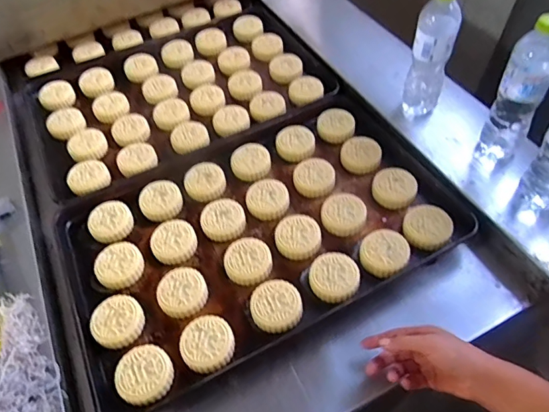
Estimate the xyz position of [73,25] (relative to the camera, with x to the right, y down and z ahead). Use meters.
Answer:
(-0.463, -0.416, 1.013)

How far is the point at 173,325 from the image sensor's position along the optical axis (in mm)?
638

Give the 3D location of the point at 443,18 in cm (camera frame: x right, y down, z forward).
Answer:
(26.0, -28.9, 67.5)

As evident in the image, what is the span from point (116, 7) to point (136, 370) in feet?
2.691

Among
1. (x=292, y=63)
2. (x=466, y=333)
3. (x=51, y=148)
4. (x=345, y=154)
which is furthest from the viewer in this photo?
(x=292, y=63)

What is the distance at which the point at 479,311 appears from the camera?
25.51 inches

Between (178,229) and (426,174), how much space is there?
42.7 cm

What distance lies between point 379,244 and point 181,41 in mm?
684

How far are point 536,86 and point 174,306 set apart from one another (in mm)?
602

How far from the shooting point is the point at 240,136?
0.836m

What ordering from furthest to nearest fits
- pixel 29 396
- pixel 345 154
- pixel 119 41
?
pixel 119 41, pixel 345 154, pixel 29 396

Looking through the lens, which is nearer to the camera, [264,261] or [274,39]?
[264,261]

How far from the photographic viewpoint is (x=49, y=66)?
3.383 ft

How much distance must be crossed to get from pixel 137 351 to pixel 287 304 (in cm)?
21.1

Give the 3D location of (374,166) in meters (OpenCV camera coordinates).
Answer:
(0.179, -0.070, 0.782)

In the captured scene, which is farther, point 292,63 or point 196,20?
point 196,20

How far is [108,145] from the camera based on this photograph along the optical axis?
87.8 centimetres

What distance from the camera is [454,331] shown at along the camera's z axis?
0.639 meters

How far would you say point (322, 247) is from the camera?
69.3 centimetres

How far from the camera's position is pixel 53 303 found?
67.7cm

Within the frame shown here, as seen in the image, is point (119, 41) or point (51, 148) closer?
point (51, 148)

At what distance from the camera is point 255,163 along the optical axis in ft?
2.587

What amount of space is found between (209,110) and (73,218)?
13.56 inches
